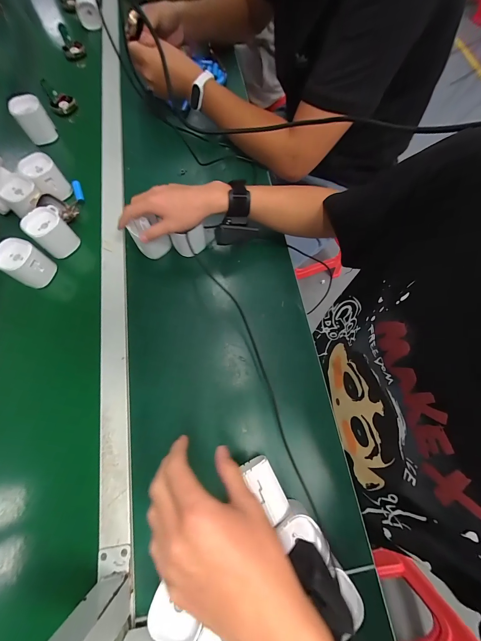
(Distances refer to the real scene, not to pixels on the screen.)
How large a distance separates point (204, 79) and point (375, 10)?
29.2cm

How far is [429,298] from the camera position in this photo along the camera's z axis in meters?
0.221

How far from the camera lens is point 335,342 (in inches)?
15.45

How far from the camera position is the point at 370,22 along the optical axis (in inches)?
14.86

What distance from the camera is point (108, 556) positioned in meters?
0.330

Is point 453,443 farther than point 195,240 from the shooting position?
No

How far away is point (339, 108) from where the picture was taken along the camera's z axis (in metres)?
0.464

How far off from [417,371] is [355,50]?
1.585 ft

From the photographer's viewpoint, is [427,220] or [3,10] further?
[3,10]

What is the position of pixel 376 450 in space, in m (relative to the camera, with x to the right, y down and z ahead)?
(0.154, 0.147, 0.299)

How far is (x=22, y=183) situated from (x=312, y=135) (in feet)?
1.700

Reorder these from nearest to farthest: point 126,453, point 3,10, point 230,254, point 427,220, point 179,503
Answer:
point 179,503
point 427,220
point 126,453
point 230,254
point 3,10

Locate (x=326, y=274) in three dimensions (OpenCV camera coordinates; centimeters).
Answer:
(42.9, -23.0, 131.5)

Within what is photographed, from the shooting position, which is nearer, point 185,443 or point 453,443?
point 453,443

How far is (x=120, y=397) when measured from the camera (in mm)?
399

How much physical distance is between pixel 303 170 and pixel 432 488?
55.4 cm

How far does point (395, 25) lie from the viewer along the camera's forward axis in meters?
0.413

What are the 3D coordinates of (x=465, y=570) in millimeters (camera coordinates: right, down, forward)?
(184, 205, 215)

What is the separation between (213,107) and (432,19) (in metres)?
0.378

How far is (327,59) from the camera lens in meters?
0.405

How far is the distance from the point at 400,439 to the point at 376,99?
547 mm

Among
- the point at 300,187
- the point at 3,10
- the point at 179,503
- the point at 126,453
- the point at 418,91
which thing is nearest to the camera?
the point at 179,503

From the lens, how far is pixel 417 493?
9.54 inches
